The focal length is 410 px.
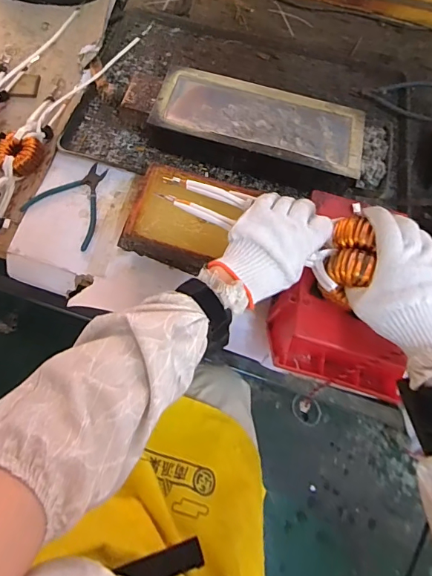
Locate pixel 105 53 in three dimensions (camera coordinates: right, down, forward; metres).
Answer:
(-0.223, -0.473, 0.727)

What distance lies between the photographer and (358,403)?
1.355 metres

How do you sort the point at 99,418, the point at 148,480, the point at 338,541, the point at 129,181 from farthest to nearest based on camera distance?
the point at 338,541, the point at 129,181, the point at 148,480, the point at 99,418

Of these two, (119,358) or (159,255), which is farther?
(159,255)

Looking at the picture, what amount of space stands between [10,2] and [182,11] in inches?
15.87

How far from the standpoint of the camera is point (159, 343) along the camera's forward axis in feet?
1.185

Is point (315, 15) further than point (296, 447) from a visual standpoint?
No

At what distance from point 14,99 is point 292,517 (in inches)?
52.80

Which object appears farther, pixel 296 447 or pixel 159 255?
pixel 296 447

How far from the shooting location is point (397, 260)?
433 mm

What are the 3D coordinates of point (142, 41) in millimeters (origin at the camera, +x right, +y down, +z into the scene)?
(-153, -512, 748)

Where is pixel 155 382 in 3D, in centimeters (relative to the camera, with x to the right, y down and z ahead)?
(-5.2, 6.8, 35.9)

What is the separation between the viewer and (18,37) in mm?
755

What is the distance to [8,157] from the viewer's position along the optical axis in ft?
2.076

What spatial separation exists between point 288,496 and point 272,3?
135.7 centimetres

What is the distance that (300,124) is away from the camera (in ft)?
2.129

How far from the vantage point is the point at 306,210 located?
474 mm

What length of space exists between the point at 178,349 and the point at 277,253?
14.2 centimetres

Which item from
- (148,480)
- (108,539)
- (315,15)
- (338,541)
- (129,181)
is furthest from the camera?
(338,541)

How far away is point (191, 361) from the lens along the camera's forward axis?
39.4 centimetres

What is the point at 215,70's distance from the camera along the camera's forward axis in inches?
30.30

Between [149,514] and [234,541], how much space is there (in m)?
0.105

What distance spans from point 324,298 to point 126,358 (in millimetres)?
262
